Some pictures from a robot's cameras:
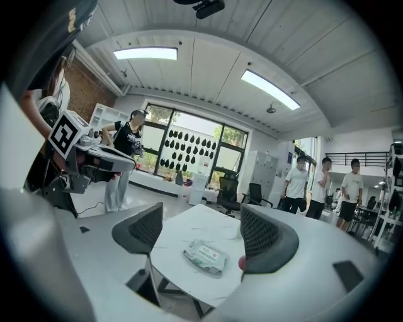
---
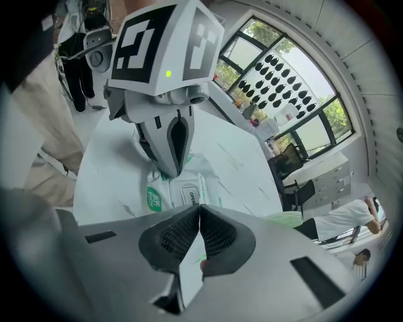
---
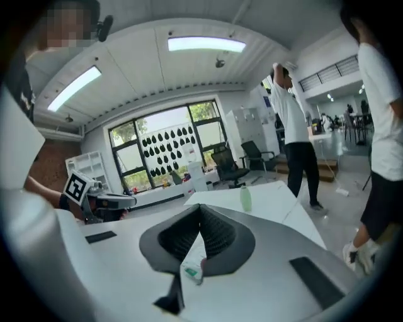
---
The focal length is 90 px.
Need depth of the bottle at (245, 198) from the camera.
0.41 m
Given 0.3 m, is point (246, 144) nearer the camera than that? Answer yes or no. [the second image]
No
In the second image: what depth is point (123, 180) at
0.12 m
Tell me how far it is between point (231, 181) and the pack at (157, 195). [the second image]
0.21 m
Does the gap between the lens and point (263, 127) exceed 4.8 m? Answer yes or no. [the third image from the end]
No
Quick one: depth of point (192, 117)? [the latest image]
2.77 m
